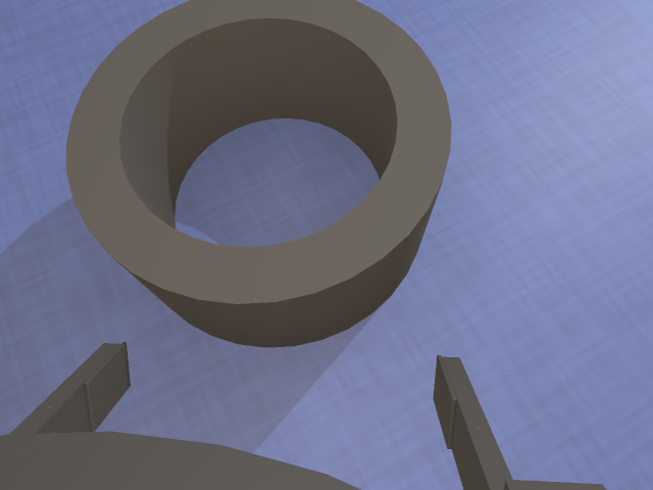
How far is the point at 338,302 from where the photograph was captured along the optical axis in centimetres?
12.9

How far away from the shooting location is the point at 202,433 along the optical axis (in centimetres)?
14.9

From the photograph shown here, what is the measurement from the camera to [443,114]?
0.134 metres

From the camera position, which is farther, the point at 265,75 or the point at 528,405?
the point at 265,75

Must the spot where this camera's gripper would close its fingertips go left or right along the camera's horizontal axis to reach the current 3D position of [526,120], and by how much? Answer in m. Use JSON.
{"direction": "right", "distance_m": 0.089}

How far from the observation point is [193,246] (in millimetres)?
121

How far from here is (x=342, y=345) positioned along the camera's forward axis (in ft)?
0.518

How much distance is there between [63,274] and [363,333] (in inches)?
4.14

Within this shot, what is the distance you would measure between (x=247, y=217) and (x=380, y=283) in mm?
63

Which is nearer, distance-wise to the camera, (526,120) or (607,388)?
(607,388)

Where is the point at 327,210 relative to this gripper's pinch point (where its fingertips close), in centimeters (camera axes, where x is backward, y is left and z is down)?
(-5.4, -1.2, -4.4)

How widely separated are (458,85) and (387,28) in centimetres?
6.2

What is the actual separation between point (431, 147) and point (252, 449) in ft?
0.331

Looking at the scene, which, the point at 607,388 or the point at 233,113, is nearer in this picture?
the point at 607,388

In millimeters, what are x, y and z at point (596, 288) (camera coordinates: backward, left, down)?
(-163, -89, 14)

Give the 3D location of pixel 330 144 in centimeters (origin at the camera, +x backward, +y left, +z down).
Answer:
(-18.9, -0.1, -3.8)

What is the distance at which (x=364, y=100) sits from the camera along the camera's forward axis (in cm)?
16.2

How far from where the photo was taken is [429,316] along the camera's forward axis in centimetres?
16.1

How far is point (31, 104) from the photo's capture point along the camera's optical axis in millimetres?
202

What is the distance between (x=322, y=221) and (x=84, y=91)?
0.084 meters

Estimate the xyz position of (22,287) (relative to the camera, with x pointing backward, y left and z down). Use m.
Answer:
(-0.170, 0.104, 0.015)

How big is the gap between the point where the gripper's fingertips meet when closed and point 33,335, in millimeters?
94

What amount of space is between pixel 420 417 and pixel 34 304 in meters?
0.132

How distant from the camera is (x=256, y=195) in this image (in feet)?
0.594
